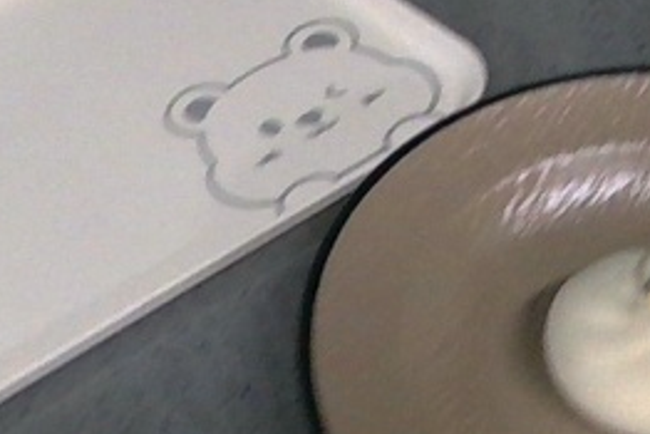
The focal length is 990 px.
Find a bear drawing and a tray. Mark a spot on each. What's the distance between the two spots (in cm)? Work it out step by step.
Bear drawing: at (331, 102), depth: about 45.4 cm
Tray: at (11, 169), depth: about 46.8 cm
Offset in the image plane: about 15.2 cm
Depth offset = 46.8 - 45.4 = 1.4 cm
Total distance = sqrt(offset in the image plane^2 + depth offset^2) = sqrt(15.2^2 + 1.4^2) = 15.3 cm
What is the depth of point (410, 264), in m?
0.328
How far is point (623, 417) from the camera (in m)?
0.275
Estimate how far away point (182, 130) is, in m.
0.464
